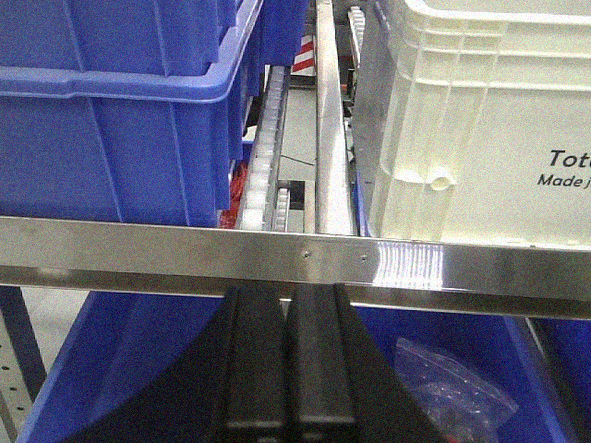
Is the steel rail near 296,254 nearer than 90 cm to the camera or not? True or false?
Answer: True.
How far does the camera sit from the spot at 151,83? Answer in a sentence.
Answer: From the lens, the spot at 151,83 is about 34.1 cm away.
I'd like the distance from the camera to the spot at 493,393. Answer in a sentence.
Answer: The camera sees the spot at 493,393 at a depth of 75.7 cm.
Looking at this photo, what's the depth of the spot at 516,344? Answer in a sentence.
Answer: The estimated depth of the spot at 516,344 from the camera is 75.0 cm.
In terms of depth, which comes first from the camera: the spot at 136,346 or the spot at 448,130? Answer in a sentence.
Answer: Comparing how far the spot at 136,346 and the spot at 448,130 are from the camera, the nearer is the spot at 448,130.
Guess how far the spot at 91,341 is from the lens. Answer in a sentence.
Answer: The depth of the spot at 91,341 is 78.5 cm.
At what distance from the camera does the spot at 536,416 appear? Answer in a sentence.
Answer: The distance between the lens and the spot at 536,416 is 71.3 cm.
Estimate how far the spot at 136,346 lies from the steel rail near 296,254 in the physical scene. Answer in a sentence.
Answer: The vector from the steel rail near 296,254 to the spot at 136,346 has a length of 61.0 cm.
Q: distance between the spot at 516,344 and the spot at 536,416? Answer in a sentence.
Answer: The direct distance between the spot at 516,344 and the spot at 536,416 works out to 10.8 cm.
